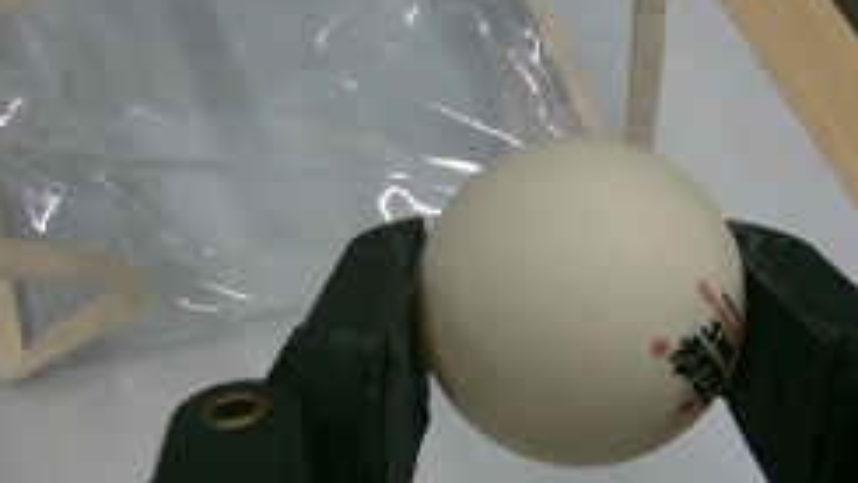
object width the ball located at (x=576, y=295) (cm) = 3.6
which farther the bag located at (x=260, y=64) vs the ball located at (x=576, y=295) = bag
